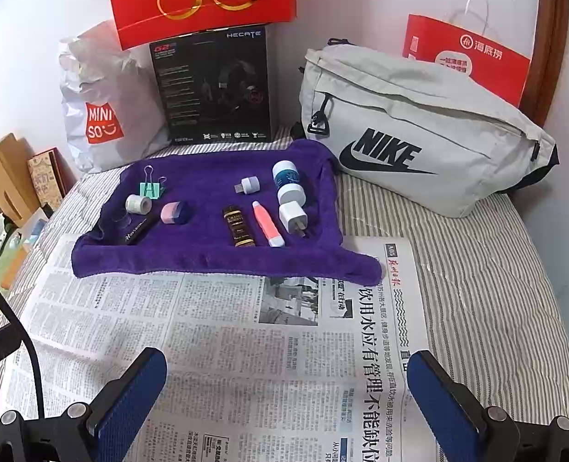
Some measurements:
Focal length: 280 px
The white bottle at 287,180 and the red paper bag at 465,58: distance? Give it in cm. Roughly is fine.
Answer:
It comes to 38 cm.
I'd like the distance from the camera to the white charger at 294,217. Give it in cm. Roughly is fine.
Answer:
About 34 cm.
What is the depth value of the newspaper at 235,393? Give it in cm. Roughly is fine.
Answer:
Its depth is about 22 cm.
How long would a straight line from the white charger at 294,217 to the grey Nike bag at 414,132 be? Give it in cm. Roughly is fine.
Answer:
About 20 cm, straight-line.
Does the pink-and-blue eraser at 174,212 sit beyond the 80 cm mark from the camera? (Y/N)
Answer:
N
